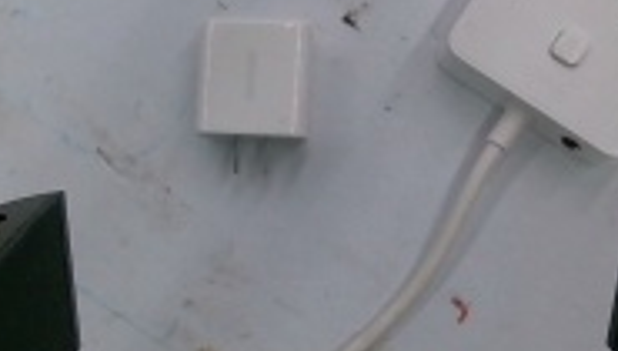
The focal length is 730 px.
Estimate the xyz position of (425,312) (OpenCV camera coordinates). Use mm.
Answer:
(51, 61, 318)

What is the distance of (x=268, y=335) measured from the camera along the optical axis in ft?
1.05

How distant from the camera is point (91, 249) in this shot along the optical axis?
0.33 m

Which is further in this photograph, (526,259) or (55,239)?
(526,259)

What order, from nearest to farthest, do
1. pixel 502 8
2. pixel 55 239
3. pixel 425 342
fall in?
pixel 55 239 < pixel 502 8 < pixel 425 342

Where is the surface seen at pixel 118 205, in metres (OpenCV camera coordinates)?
(-0.087, 0.014, 0.328)

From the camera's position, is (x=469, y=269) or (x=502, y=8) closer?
(x=502, y=8)

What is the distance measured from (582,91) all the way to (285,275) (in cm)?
14.4

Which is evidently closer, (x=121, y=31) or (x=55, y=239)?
(x=55, y=239)

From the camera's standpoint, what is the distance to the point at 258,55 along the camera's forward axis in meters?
0.30

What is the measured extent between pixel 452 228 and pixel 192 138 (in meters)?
0.12

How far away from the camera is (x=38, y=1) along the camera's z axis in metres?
0.34

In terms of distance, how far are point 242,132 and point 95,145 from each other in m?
0.08

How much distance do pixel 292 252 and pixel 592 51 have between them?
148 mm

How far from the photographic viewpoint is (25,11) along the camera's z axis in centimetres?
33.7

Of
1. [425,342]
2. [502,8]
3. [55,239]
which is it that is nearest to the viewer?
[55,239]

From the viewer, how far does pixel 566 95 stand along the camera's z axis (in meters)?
0.29

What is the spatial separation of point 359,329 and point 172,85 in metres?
0.14

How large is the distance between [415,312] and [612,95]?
120 millimetres

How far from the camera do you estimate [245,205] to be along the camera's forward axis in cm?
32.5

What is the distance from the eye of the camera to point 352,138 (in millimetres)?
325

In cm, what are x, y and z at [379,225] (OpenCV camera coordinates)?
(3.1, 2.3, 32.1)

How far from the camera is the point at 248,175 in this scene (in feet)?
1.07
